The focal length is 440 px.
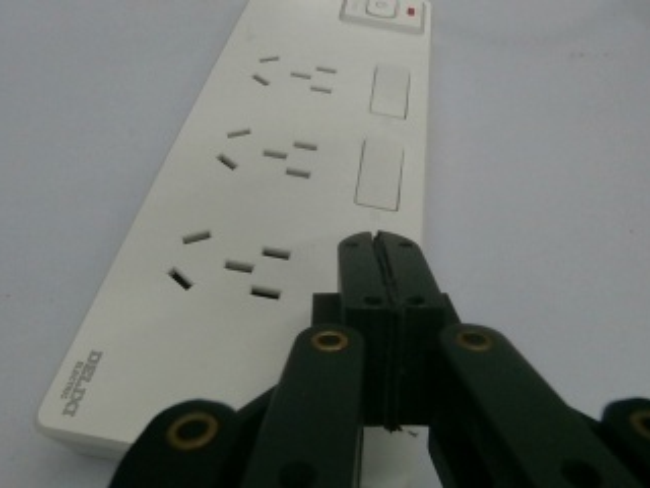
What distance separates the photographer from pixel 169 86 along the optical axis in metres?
0.198

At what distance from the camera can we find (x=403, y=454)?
8.7 cm

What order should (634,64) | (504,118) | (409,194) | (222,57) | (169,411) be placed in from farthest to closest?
1. (634,64)
2. (504,118)
3. (222,57)
4. (409,194)
5. (169,411)

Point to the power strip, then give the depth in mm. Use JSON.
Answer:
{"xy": [279, 204], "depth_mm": 137}

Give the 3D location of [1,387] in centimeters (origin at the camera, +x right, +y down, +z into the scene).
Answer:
(-9.0, 4.0, 12.2)

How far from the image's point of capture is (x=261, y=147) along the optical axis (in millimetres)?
149

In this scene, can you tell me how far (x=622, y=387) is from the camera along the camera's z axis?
0.138 meters

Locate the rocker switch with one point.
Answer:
(384, 11)

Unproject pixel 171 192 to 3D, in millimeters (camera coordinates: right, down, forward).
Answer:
(-47, -16, 135)

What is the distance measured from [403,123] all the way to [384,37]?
0.178 feet

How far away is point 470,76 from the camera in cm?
22.4

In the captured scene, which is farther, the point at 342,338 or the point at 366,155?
the point at 366,155

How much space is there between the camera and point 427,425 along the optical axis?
80 millimetres

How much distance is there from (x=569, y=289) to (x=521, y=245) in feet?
0.076

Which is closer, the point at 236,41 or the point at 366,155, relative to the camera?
the point at 366,155

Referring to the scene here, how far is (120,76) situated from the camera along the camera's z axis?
0.199m

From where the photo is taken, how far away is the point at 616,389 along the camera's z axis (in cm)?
13.8

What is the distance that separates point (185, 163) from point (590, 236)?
6.05 inches

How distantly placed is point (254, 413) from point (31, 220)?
0.429ft
